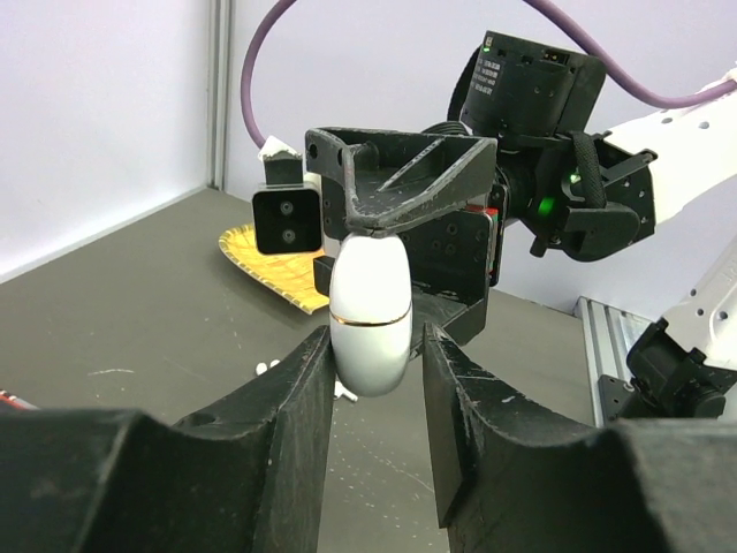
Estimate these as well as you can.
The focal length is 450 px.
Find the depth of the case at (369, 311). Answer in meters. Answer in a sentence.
The range from the camera to the case at (369, 311) is 0.11 meters.
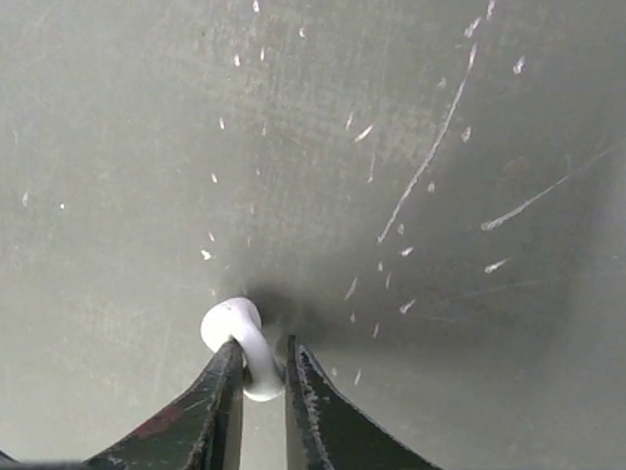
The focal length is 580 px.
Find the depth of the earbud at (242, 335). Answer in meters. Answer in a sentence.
The range from the camera to the earbud at (242, 335) is 0.15 meters.
